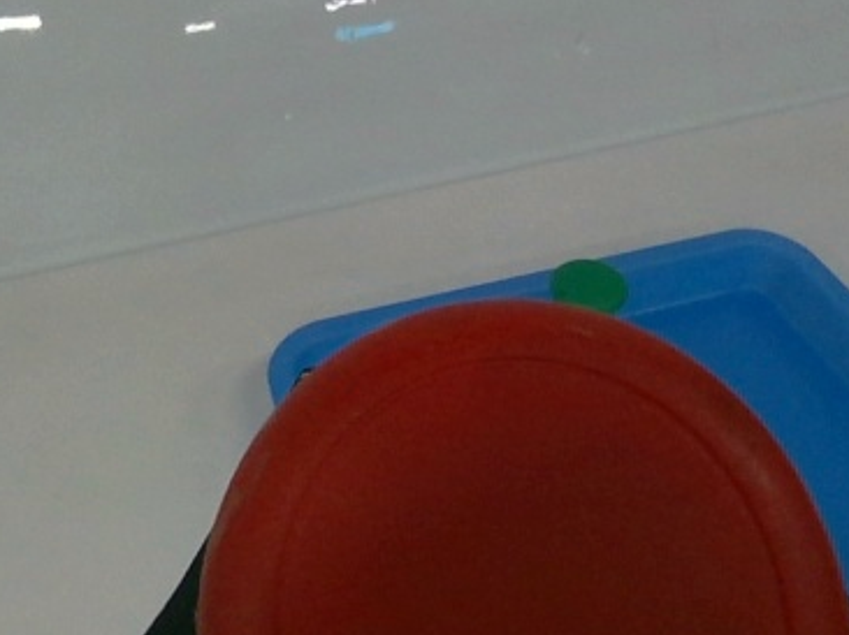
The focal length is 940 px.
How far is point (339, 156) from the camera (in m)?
0.643
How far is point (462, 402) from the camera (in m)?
0.068
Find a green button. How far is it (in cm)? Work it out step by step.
Pixel: (594, 286)
Edge pixels: (553, 275), (628, 292)
Size in the image = √((628 − 553)² + (292 − 275)²) = 77 px
Real size ≈ 3.6 cm
Depth = focal length × real size / size in the image = 940 × 3.6 / 77 = 43.9 cm
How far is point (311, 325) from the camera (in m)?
0.502
